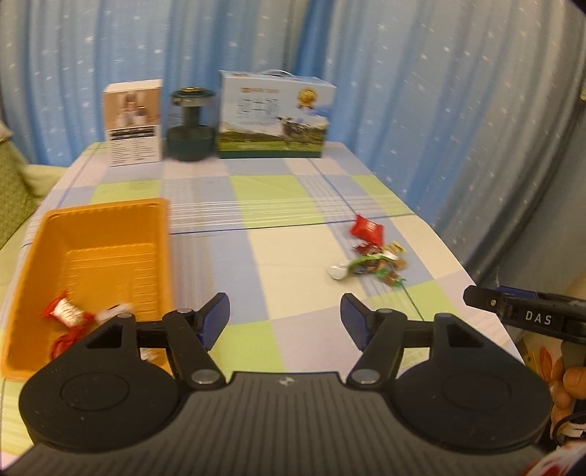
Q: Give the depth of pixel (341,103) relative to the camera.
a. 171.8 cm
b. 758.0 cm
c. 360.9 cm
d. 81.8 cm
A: d. 81.8 cm
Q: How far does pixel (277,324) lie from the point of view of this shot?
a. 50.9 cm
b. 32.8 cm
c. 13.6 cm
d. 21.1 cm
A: b. 32.8 cm
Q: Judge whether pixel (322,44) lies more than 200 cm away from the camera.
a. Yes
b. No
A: b. No
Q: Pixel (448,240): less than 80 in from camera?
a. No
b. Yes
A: b. Yes
